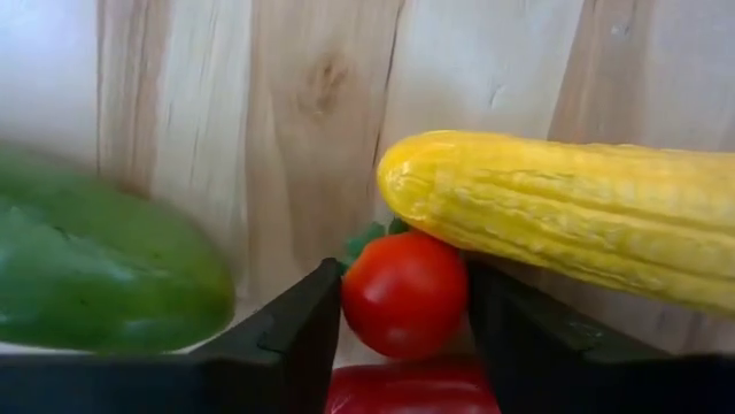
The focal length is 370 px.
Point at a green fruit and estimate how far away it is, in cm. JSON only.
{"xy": [116, 282], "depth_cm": 8.6}
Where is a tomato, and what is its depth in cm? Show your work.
Pixel: (404, 283)
Edges: (404, 232), (404, 358)
Span in the image = 358 - 232 = 126 px
Physical span ≈ 3.0 cm
Depth = focal length · physical span / span in the image = 370 · 3.0 / 126 = 8.8 cm
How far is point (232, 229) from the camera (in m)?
0.114
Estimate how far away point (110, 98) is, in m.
0.108
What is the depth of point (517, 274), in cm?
11.1
